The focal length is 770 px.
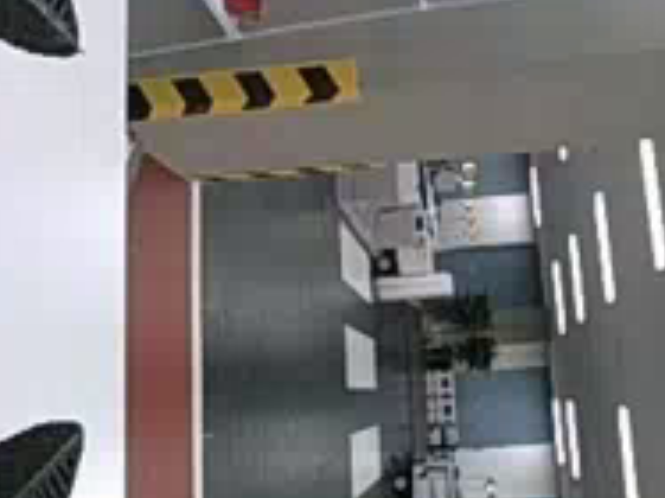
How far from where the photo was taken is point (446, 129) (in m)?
2.57

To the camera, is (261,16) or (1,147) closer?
(1,147)

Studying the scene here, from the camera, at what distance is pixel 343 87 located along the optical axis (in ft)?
7.29

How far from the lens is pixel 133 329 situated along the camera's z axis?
262.7 cm

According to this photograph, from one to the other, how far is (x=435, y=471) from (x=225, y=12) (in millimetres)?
8051

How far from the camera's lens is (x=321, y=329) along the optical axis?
5.83 meters

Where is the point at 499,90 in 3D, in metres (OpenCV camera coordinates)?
(0.501, -0.473, 2.273)

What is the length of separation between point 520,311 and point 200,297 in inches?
400.81

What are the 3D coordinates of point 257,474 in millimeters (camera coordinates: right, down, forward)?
(-369, 1133, 3927)

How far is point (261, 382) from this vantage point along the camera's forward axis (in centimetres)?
414.5

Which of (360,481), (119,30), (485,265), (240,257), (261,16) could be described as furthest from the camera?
(485,265)

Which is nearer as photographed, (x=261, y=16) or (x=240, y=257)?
(x=261, y=16)

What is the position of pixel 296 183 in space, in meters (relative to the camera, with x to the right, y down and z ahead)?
(-0.239, -0.460, 5.411)

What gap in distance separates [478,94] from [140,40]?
1012mm

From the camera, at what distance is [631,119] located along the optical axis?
253.4cm

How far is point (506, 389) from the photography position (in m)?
12.52

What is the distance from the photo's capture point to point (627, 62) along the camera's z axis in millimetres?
2106

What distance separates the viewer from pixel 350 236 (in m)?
7.53

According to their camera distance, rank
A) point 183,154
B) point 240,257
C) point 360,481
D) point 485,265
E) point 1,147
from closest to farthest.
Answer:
1. point 1,147
2. point 183,154
3. point 240,257
4. point 360,481
5. point 485,265

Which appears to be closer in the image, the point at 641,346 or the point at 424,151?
the point at 424,151

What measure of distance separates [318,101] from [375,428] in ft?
20.23

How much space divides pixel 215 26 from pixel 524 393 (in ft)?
36.81

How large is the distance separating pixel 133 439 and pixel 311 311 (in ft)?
9.72
